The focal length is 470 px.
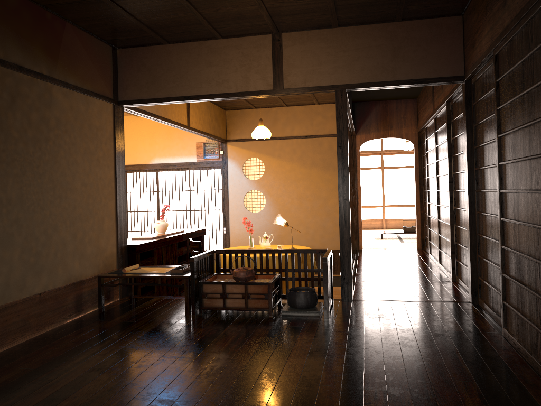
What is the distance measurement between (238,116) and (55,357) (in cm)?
614

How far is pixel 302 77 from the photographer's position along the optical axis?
14.8ft

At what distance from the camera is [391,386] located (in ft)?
8.15

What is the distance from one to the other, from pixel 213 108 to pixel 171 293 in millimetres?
3425

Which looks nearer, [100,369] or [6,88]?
[100,369]

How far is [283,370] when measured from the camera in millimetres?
2747

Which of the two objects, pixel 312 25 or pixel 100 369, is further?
pixel 312 25

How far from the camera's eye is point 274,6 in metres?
3.92

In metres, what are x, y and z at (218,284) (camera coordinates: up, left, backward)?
(-0.82, 0.44, -4.01)

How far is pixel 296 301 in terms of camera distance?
4.01m

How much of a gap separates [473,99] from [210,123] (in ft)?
15.2

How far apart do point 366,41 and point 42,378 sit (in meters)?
3.73

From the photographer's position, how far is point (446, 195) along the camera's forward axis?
217 inches

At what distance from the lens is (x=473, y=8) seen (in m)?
3.85

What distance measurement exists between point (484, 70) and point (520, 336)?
2.02m

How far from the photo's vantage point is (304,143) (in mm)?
8415

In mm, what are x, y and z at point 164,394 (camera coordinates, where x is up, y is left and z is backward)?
(-1080, 561, -2466)

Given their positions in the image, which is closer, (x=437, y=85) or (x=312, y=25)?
(x=312, y=25)

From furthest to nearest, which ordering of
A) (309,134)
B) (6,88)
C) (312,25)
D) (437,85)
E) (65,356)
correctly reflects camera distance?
(309,134) > (437,85) > (312,25) > (6,88) > (65,356)

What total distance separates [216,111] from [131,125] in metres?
2.00

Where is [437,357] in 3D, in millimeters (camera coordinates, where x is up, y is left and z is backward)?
(-1037, -1031, -2898)

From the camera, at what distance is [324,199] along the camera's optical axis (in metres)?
8.34

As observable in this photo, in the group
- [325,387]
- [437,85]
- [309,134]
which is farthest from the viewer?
[309,134]
